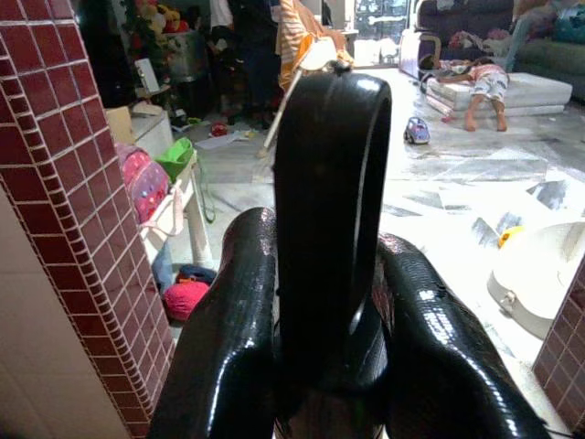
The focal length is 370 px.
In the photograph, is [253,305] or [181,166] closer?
[253,305]

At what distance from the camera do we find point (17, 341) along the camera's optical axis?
0.65 meters

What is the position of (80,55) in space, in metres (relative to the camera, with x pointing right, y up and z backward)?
(-0.316, 0.240, -0.550)

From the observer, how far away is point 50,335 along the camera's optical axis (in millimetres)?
634

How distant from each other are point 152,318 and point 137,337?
0.237 ft

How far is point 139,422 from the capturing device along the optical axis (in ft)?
2.50

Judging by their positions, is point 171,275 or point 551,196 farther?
point 551,196

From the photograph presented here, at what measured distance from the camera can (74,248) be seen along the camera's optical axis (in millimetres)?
526

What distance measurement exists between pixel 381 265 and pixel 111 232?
0.63 meters

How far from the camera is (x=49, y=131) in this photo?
18.63 inches

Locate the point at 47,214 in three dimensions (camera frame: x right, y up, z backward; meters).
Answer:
(-0.329, 0.003, -0.494)

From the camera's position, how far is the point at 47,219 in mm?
499

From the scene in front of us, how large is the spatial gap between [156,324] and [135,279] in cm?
13.7

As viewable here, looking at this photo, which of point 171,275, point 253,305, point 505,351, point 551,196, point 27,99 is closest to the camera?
point 253,305

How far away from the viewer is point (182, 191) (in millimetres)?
1089

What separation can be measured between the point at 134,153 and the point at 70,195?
44.1cm

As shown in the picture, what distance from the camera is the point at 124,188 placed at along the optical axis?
0.67 metres

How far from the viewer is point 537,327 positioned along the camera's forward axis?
99.9cm

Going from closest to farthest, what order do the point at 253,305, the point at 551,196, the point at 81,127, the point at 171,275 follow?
the point at 253,305 < the point at 81,127 < the point at 171,275 < the point at 551,196

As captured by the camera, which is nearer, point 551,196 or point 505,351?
point 505,351

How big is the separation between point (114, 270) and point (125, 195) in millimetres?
137

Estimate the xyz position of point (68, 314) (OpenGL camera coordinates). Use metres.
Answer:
(-0.365, -0.157, -0.598)

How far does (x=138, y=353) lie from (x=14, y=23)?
21.41 inches
